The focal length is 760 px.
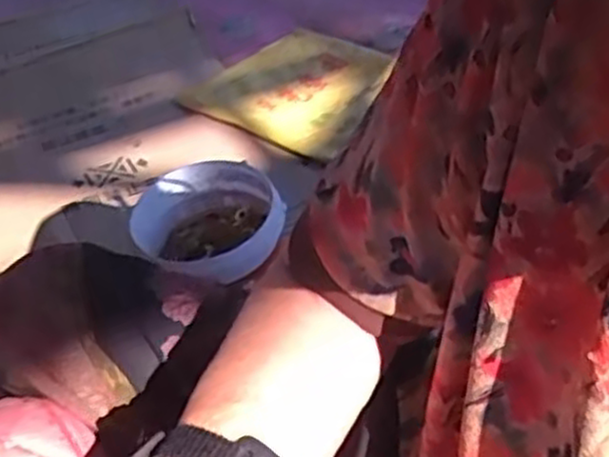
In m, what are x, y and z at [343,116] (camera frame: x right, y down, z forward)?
(0.082, -0.239, 1.626)

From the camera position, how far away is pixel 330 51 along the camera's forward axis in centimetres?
186.4

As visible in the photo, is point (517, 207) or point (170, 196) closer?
point (517, 207)

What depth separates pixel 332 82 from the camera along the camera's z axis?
175.1 cm

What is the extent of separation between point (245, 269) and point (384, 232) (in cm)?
69.4

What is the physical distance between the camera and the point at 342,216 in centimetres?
34.2

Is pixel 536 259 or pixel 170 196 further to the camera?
pixel 170 196

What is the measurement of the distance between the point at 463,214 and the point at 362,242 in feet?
0.191

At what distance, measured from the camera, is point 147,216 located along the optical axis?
1119 millimetres

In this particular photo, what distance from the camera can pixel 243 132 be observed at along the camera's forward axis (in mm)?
1584

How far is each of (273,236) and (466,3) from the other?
78.0 centimetres

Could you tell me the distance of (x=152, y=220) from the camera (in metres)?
1.124

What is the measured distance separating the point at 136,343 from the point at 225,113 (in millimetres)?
1229

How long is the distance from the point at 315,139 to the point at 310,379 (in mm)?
1247

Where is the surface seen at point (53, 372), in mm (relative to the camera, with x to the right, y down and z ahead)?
(-148, 85, 444)

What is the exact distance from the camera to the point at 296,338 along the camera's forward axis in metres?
0.346

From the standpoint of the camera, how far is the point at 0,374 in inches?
17.48

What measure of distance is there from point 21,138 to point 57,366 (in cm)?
128.5

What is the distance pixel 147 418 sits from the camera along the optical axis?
0.448 metres

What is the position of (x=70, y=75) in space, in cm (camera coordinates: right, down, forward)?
(-54.5, -35.7, 175.4)

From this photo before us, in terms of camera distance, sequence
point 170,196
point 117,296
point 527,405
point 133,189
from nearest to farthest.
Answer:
point 527,405 < point 117,296 < point 170,196 < point 133,189

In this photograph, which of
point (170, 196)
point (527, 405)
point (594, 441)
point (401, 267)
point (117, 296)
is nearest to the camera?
point (594, 441)

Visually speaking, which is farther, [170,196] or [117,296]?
[170,196]
